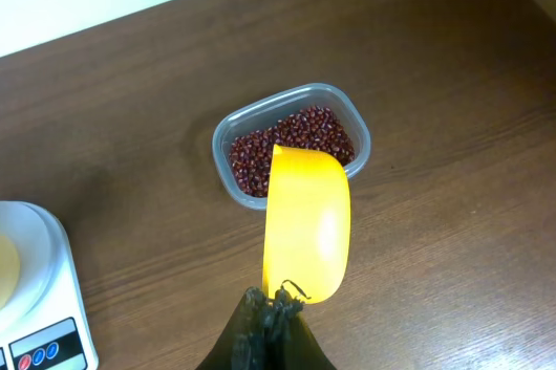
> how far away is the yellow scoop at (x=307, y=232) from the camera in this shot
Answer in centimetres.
approximately 10.2 cm
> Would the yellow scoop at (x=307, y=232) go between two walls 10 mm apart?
no
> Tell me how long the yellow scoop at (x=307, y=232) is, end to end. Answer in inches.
approximately 1.8 in
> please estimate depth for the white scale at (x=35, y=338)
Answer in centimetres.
approximately 34.6 cm
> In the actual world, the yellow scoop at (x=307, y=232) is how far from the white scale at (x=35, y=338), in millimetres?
approximately 380 mm
